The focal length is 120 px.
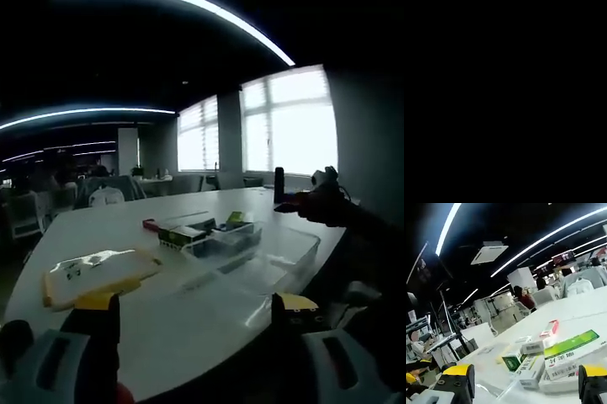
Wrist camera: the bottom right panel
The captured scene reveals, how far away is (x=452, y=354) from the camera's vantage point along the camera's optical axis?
1.64 metres

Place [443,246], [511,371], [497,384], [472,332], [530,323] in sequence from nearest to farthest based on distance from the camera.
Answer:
1. [497,384]
2. [511,371]
3. [530,323]
4. [472,332]
5. [443,246]

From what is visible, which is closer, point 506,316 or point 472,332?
point 472,332

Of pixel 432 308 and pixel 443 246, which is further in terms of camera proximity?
pixel 443 246

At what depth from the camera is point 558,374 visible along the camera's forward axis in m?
0.16

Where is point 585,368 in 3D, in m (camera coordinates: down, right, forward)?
(0.057, 0.066, 0.080)

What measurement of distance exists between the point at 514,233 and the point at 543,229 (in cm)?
101.9

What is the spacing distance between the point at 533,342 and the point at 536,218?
351.7cm

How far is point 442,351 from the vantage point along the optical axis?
1.57m

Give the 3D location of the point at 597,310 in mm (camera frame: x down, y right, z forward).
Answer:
(26, 371, 407)

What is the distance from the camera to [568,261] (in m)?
2.99

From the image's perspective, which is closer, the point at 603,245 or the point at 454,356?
the point at 454,356

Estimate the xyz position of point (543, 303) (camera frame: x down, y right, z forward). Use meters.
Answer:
(-0.016, 0.752, 2.457)

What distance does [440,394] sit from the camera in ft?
0.19

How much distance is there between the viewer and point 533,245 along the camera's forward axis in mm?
3925

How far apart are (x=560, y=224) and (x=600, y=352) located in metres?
4.37

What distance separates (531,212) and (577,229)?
8.704ft

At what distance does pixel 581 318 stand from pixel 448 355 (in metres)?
1.81

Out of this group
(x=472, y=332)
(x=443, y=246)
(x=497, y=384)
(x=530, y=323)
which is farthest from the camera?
(x=443, y=246)

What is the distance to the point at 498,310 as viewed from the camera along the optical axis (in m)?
5.02

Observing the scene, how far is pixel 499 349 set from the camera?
49.3 cm

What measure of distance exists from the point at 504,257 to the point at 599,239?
421.1 cm

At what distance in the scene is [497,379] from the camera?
11.59 inches
